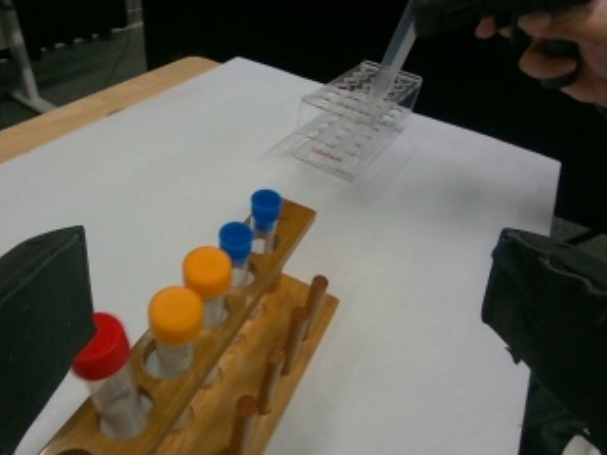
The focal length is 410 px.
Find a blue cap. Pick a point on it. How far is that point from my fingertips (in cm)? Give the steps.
Where the fingertips would meet: pixel (283, 255), depth ≈ 11.4 cm
Blue cap: pixel (236, 234), depth ≈ 19.5 cm
Forward = object depth - fingertip depth = 19.5 - 11.4 = 8.1 cm
Right of the fingertips ≈ -1.5 cm
Down from the fingertips ≈ -0.5 cm
Total distance = sqrt(forward^2 + right^2 + down^2) = sqrt(8.1^2 + (-1.5)^2 + (-0.5)^2) = 8.3 cm
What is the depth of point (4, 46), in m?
1.633
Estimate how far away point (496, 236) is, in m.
0.398
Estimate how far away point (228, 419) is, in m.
0.234
